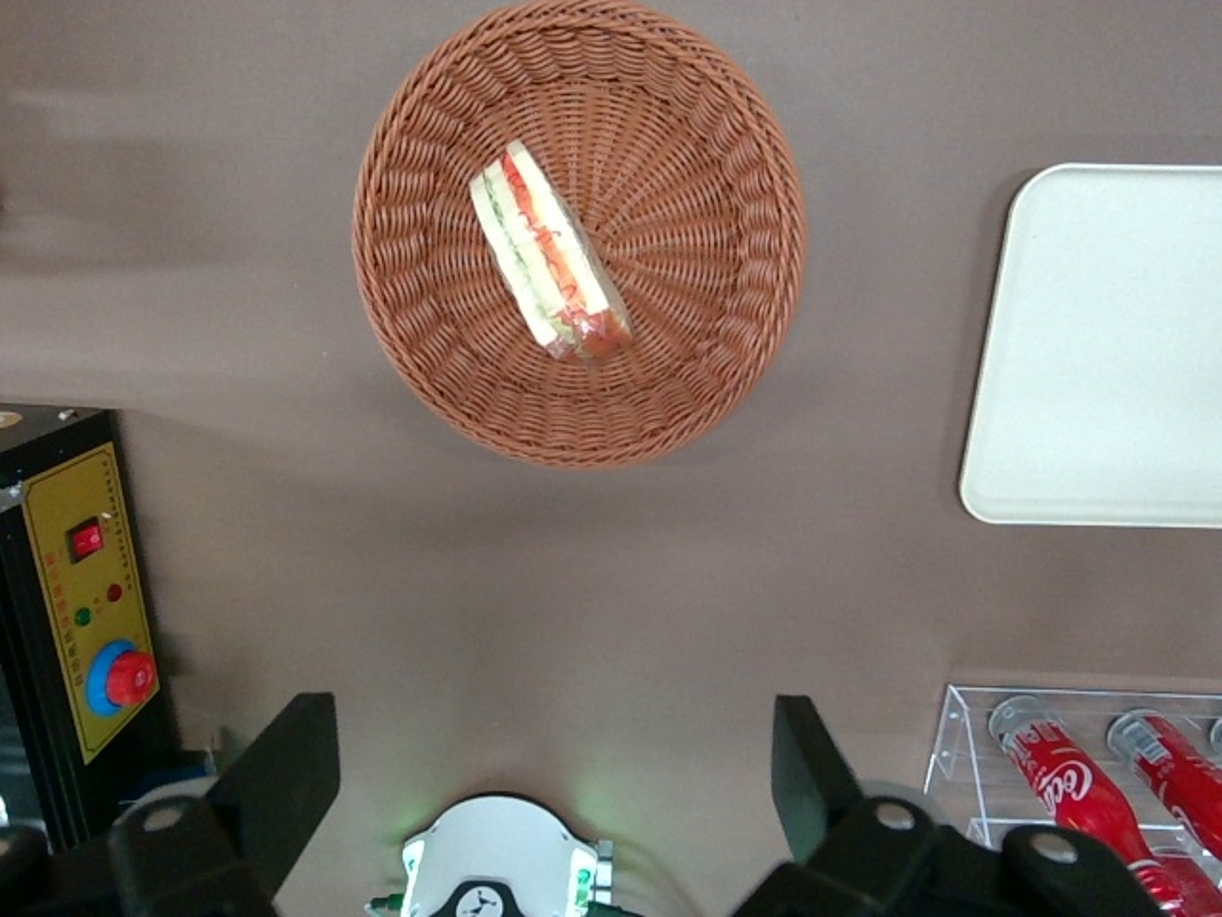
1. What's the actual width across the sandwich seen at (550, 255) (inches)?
The real-world width of the sandwich seen at (550, 255) is close to 2.1 in.
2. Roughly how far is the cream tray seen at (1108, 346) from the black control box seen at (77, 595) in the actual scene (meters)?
Straight-line distance, the cream tray seen at (1108, 346) to the black control box seen at (77, 595): 0.786 m.
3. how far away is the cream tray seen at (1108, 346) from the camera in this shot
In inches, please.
The cream tray seen at (1108, 346) is at a depth of 21.5 in.
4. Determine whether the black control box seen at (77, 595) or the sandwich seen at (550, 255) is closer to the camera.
In the depth comparison of the black control box seen at (77, 595) and the sandwich seen at (550, 255), the closer one is the sandwich.
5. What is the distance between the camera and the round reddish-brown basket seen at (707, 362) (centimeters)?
Measured from the camera, the round reddish-brown basket seen at (707, 362) is 52.9 cm away.
